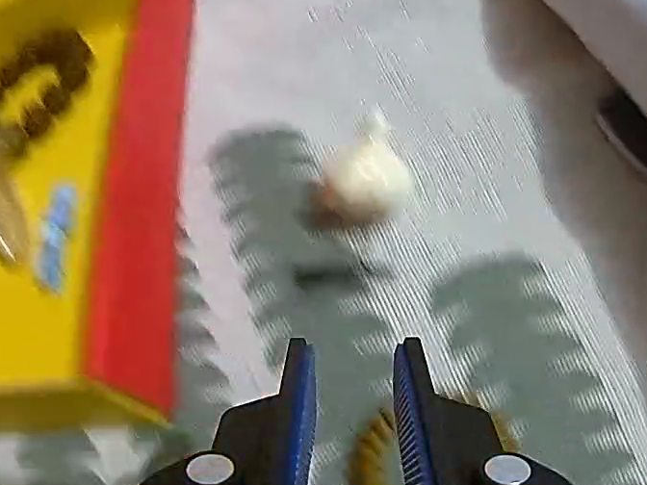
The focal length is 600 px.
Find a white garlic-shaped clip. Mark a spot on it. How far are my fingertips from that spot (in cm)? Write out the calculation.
Where the fingertips would meet: at (348, 374), depth ≈ 12.9 cm
White garlic-shaped clip: at (366, 179), depth ≈ 22.3 cm
Forward = object depth - fingertip depth = 22.3 - 12.9 = 9.4 cm
Right of the fingertips ≈ 0.8 cm
Down from the fingertips ≈ -4.8 cm
Distance = √(forward² + right² + down²) = √(9.4² + 0.8² + (-4.8)²) = 10.6 cm
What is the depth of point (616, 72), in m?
0.241
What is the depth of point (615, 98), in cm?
26.3
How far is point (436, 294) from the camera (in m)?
0.228
